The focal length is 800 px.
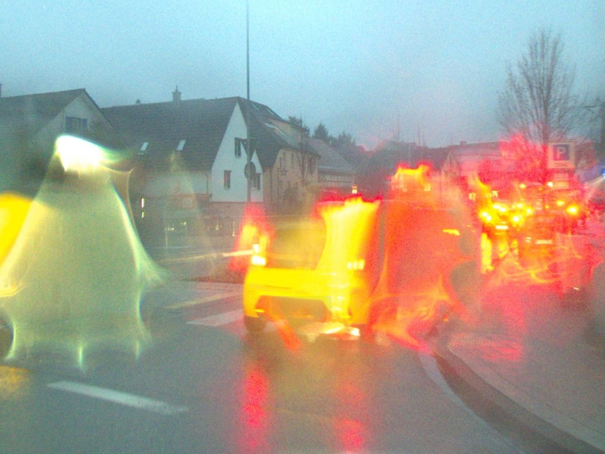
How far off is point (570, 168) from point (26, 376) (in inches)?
850

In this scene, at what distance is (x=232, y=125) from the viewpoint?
6018cm

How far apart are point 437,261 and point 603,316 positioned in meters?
12.2

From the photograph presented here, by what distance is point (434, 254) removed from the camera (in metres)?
21.3

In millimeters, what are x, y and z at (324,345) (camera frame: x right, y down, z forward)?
(254, 1336, 9595)

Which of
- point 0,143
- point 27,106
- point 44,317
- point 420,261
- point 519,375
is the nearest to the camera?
point 519,375

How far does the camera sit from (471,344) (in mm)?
9752

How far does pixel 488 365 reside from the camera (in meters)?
7.96

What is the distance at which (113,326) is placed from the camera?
1043 centimetres

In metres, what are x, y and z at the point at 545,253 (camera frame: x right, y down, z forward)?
(7.89, 0.82, 26.79)

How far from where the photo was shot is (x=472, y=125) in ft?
86.5

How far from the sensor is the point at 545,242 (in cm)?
2681

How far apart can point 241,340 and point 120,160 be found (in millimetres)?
36277

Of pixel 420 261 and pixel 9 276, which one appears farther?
pixel 420 261

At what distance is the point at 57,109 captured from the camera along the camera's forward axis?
43206 millimetres

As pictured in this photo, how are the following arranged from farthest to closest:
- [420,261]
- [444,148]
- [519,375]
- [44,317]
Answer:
1. [444,148]
2. [420,261]
3. [44,317]
4. [519,375]

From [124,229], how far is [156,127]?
37786mm

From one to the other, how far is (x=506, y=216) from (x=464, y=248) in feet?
72.5

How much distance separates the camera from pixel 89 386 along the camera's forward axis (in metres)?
7.01

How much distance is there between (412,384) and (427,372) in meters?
0.62

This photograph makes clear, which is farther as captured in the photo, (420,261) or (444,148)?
(444,148)

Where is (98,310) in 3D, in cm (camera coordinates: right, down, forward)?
(-291, 114, 1132)
